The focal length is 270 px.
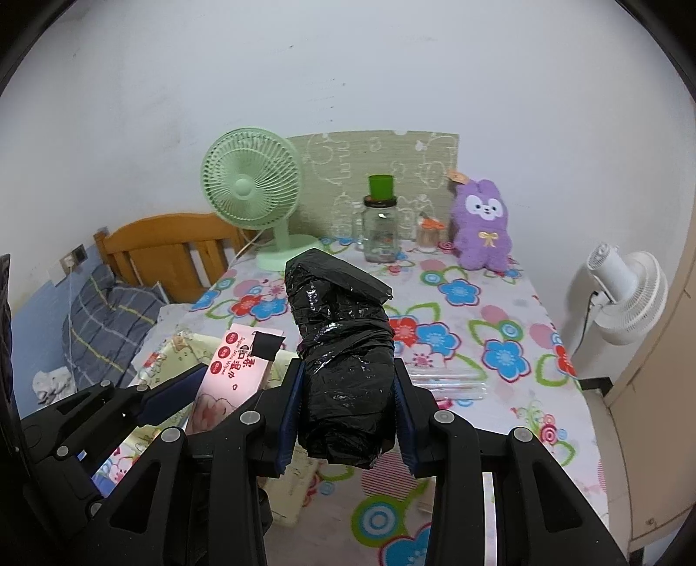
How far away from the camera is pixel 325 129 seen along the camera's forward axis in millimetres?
559

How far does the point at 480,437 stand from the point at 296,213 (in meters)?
0.718

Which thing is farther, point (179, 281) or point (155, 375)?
point (179, 281)

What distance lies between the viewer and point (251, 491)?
0.050 m

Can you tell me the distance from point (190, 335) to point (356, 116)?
22.59 inches

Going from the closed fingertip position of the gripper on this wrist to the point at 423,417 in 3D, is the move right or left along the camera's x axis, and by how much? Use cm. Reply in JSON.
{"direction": "right", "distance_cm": 2.4}

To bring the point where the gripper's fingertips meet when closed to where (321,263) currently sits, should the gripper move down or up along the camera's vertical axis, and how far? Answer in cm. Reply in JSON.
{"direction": "up", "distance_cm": 5.4}

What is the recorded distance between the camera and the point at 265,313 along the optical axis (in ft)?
1.550

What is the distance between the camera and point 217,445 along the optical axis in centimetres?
6.1

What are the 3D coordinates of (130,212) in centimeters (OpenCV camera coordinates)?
(-87.8, -35.0, 79.1)

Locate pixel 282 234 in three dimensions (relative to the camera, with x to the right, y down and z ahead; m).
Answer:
(-0.150, -0.153, 0.615)

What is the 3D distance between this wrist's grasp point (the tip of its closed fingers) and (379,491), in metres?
0.182

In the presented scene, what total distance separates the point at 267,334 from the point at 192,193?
2.632 ft

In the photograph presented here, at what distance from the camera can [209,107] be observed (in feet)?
1.778

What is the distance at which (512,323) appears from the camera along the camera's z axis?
1.287 feet

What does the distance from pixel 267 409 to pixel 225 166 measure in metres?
0.488

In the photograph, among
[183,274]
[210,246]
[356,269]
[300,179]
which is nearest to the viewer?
[356,269]

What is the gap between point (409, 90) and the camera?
0.465 m

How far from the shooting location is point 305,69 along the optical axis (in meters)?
0.466

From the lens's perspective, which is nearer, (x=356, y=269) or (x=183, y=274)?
(x=356, y=269)

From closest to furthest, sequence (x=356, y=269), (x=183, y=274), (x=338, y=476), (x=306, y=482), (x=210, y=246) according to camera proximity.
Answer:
(x=356, y=269), (x=306, y=482), (x=338, y=476), (x=210, y=246), (x=183, y=274)

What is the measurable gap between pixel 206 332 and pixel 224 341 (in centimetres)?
33.8

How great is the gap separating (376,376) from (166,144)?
0.946 m

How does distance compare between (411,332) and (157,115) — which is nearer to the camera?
(411,332)

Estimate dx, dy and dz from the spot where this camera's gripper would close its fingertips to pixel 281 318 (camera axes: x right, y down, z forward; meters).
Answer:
(-0.114, -0.002, 0.329)

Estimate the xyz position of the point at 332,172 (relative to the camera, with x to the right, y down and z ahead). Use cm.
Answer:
(-3.4, -31.6, 62.4)

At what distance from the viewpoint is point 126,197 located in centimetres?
75.2
